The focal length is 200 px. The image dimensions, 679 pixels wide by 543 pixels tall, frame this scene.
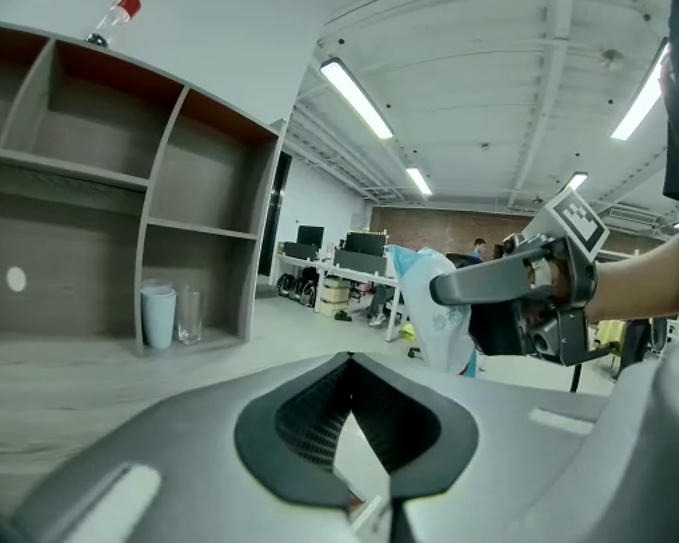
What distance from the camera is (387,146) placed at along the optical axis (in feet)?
8.613

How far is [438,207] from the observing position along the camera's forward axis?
13.602 ft

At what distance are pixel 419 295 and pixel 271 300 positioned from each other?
11.101 feet

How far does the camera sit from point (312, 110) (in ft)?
7.338

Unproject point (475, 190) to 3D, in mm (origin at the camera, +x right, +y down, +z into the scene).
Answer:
(2762, -1626, 3386)

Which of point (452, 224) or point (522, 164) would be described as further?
point (452, 224)

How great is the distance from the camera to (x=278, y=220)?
3.606 metres

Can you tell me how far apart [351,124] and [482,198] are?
125.04 inches

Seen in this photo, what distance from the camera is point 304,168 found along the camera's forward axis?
3753 millimetres

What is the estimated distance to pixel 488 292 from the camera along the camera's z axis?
13.0cm

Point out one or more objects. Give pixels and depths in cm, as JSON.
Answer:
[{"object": "packet", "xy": [438, 308], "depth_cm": 15.3}]

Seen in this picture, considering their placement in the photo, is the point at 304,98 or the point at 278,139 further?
the point at 304,98

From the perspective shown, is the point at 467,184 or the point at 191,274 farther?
the point at 467,184

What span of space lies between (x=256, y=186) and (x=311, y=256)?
2685 millimetres

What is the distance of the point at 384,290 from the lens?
2939 millimetres

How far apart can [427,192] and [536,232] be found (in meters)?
4.097

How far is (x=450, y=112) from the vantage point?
1.789 metres

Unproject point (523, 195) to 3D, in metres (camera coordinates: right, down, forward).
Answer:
(3.645, -1.451, 2.927)
